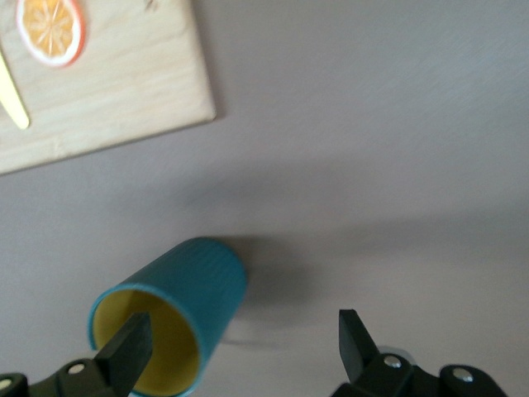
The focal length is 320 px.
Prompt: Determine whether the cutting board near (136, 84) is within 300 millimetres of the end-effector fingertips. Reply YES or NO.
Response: YES.

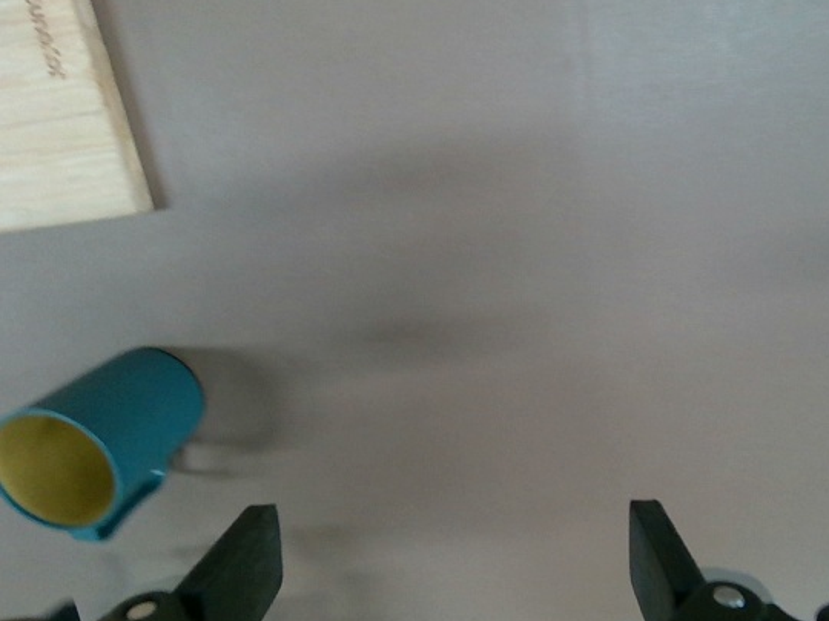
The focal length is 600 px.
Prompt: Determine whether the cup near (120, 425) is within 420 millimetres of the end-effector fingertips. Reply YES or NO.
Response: YES.

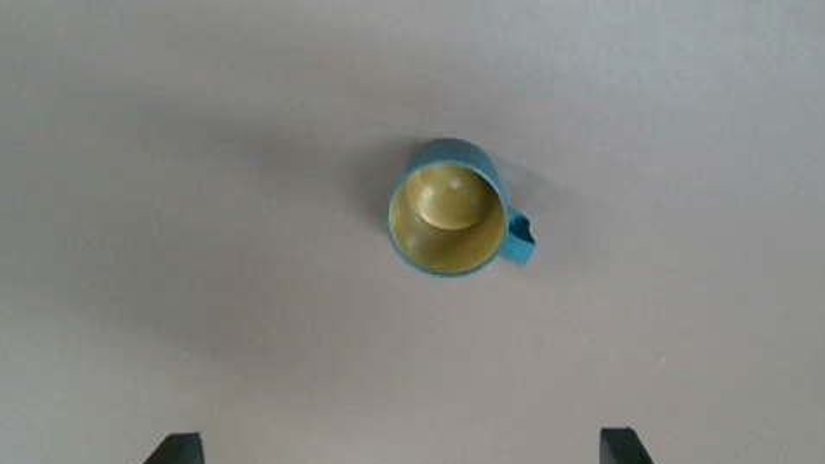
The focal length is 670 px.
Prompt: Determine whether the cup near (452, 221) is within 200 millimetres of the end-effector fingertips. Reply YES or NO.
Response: NO.

